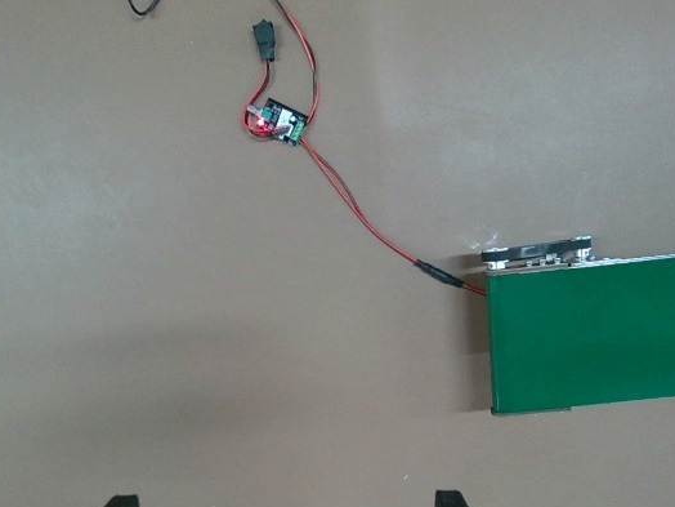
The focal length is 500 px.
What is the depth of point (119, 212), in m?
0.57
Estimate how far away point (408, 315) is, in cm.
58.6
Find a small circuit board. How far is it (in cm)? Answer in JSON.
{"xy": [285, 121], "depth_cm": 54.3}
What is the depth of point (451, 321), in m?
0.59
